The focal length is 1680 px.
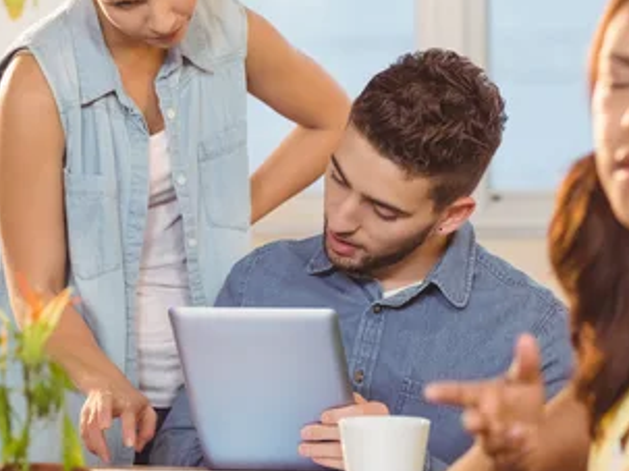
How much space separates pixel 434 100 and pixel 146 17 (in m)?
0.43

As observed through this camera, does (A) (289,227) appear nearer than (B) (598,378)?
No

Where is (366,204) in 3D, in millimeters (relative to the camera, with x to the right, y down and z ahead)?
(72, -43, 2329)

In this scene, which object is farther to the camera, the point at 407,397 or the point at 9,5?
the point at 9,5

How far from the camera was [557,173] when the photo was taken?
155 inches

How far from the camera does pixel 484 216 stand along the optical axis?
12.7ft

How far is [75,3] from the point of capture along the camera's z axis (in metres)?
2.56

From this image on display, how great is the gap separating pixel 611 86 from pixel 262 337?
2.36 ft

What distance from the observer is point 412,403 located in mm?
2293

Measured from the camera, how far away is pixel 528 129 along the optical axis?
12.8 feet

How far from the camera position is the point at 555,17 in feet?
12.7

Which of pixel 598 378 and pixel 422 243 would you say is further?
pixel 422 243

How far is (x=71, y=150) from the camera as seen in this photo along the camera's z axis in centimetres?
251

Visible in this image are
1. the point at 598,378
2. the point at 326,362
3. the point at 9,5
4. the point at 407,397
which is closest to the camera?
the point at 598,378

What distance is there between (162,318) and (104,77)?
38 cm

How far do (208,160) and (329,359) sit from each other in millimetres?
753

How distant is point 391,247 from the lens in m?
2.34

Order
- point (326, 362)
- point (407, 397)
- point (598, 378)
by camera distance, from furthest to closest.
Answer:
point (407, 397), point (326, 362), point (598, 378)

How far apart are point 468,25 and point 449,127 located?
1524mm

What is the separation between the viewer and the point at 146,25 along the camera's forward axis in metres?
2.41

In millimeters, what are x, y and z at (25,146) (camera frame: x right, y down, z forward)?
(-424, -131, 2467)

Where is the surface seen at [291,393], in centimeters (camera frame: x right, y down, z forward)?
(-3, 19, 199)

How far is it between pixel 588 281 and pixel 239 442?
2.20 ft
